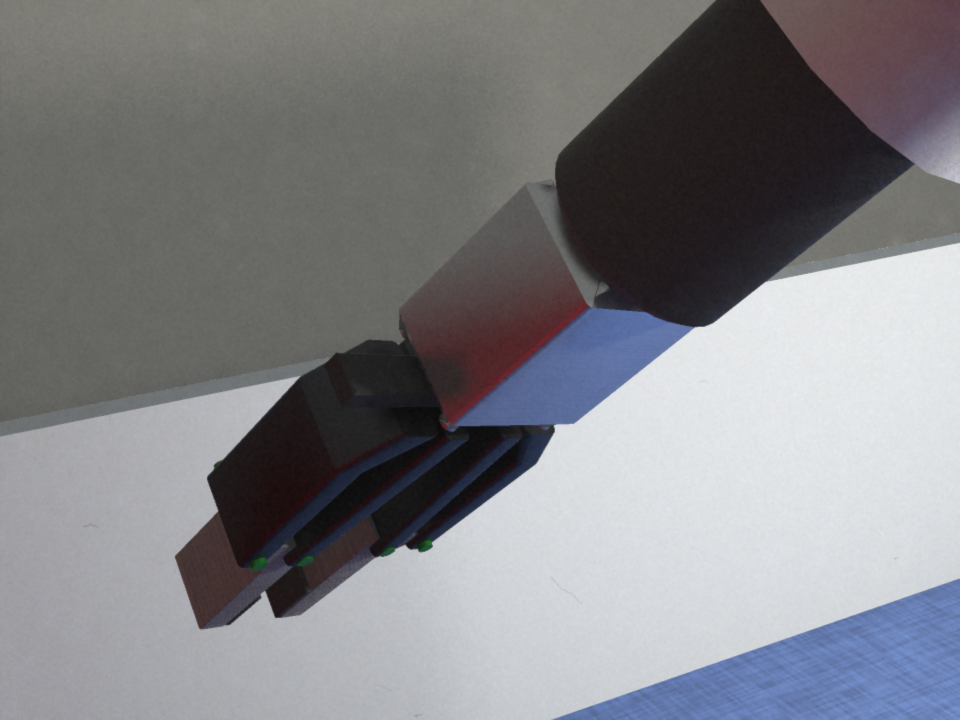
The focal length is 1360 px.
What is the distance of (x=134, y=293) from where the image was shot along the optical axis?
2404 mm

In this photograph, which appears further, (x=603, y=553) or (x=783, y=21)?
(x=603, y=553)

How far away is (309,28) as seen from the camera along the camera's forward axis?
2.368 meters

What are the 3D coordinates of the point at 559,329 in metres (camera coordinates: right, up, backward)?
(0.017, 0.007, -0.289)

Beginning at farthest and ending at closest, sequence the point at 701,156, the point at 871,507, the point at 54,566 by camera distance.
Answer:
the point at 871,507 → the point at 54,566 → the point at 701,156

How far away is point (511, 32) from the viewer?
8.169 feet

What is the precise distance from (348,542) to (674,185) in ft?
0.528

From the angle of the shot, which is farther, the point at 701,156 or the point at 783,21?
the point at 701,156

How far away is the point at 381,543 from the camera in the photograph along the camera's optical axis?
1.229 feet

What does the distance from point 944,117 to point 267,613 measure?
1.830 feet

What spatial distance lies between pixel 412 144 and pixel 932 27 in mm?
2295

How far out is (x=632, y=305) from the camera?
0.965 feet

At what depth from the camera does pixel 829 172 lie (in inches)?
10.20

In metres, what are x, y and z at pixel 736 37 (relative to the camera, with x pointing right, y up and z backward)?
(0.049, 0.061, -0.258)

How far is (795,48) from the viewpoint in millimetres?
250

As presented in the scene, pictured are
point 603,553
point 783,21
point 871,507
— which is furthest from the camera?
point 871,507

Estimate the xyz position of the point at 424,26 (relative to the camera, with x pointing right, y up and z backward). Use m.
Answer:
(-0.100, 0.598, -2.434)

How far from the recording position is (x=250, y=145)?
7.855 ft

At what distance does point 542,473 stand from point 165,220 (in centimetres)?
172.7

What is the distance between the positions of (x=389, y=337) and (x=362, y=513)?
7.382ft

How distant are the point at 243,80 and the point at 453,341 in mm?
2142

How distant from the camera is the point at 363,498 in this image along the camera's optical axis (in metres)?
0.339
